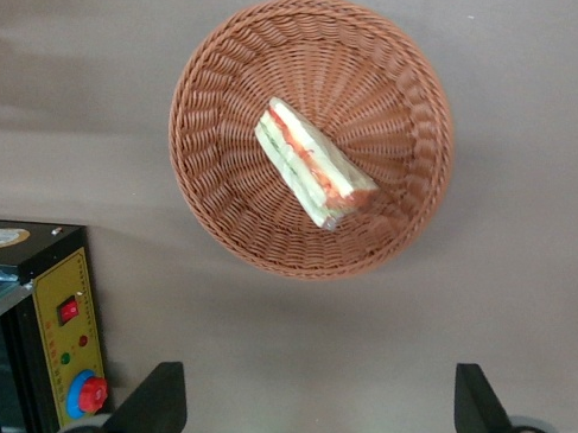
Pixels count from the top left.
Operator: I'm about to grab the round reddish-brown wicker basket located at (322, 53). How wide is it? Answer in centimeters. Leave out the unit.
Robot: 28.8
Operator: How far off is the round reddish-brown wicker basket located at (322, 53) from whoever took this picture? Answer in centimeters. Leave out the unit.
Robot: 48.2
